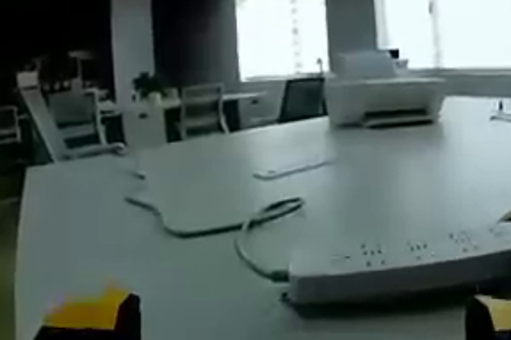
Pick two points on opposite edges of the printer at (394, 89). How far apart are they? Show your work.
Actual size ≈ 43.8 cm
Opposite edges: (326, 89), (444, 89)
Size in pixels = 444 - 326 = 118 px
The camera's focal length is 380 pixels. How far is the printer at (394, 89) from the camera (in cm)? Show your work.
Distance = focal length × actual size / size in pixels = 380 × 43.8 / 118 = 141.1 cm
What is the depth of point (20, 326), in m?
0.229
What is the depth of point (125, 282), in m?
0.332
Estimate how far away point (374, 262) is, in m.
0.288
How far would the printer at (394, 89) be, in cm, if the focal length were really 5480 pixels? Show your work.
Distance = focal length × actual size / size in pixels = 5480 × 43.8 / 118 = 2034.1 cm
